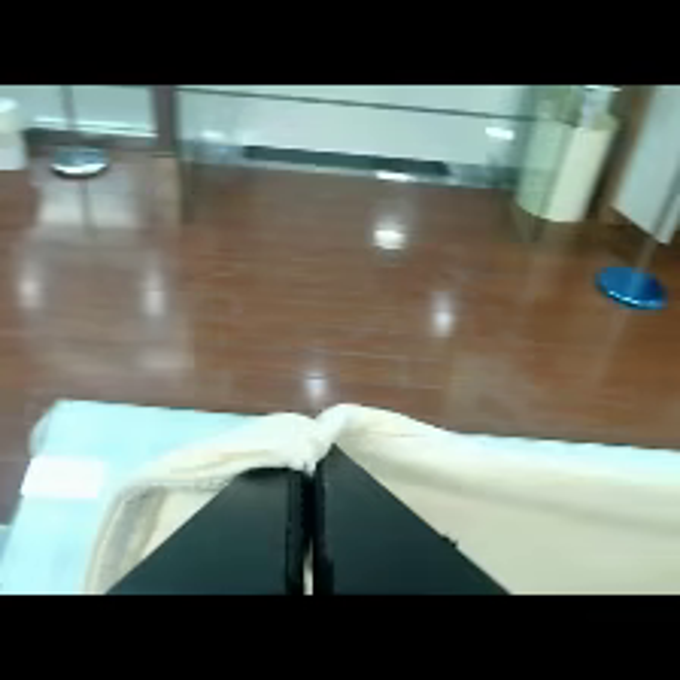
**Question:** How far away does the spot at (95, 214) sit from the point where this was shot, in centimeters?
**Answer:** 129.5 cm

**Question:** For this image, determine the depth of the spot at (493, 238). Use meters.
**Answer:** 1.342 m

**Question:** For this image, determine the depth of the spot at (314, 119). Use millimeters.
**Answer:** 1480 mm

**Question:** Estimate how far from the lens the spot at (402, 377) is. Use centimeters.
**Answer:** 103.7 cm

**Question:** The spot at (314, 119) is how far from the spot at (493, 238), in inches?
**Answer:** 17.5 in

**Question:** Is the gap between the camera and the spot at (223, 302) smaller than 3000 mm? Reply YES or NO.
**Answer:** YES

